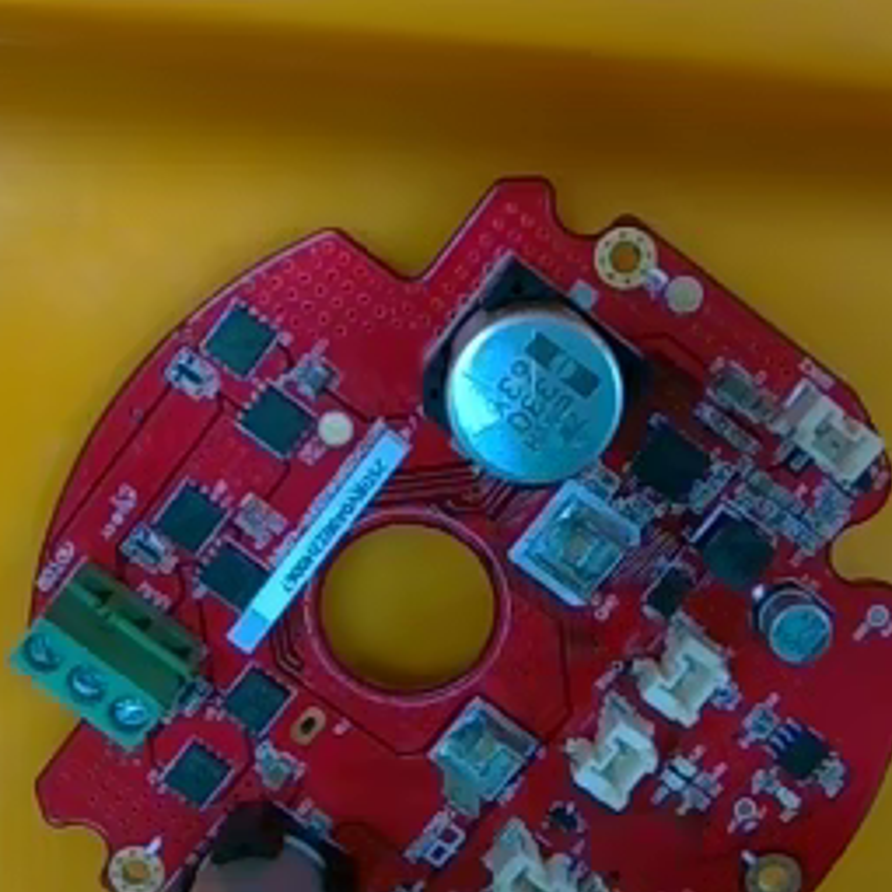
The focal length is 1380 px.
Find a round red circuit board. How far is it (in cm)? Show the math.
Location: (477, 610)
Opposite edges: (307, 838), (740, 302)
Apparent span = √((740 - 307)² + (838 - 302)²) = 689 px
Real span ≈ 7.4 cm
Depth = focal length × real span / apparent span = 1380 × 7.4 / 689 = 14.8 cm
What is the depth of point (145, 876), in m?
0.15
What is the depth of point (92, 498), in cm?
14.1
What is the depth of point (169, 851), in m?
0.15
